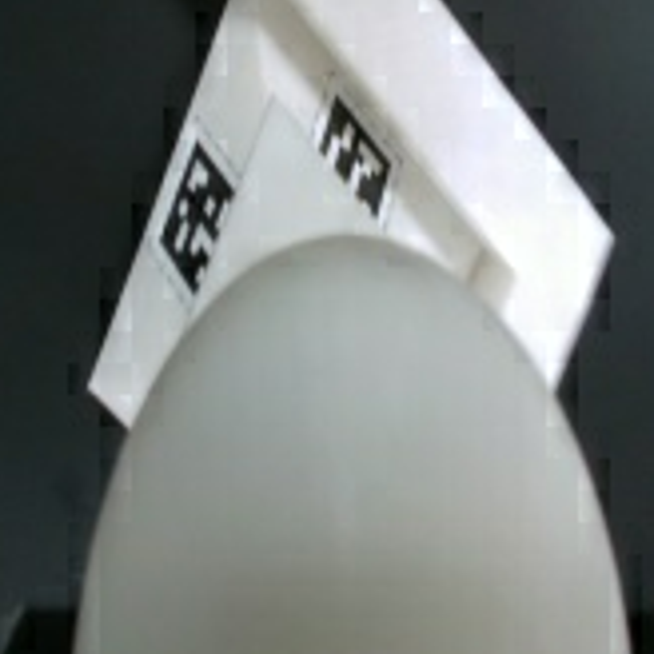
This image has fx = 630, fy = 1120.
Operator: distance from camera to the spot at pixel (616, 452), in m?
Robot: 0.218 m
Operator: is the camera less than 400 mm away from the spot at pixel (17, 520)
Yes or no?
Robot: yes
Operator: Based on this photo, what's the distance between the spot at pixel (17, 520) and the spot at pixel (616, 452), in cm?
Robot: 19.7 cm
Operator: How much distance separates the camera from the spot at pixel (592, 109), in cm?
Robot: 20.3 cm
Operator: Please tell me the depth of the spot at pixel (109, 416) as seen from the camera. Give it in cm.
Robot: 19.7 cm
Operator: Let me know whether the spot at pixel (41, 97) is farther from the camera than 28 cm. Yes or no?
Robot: no
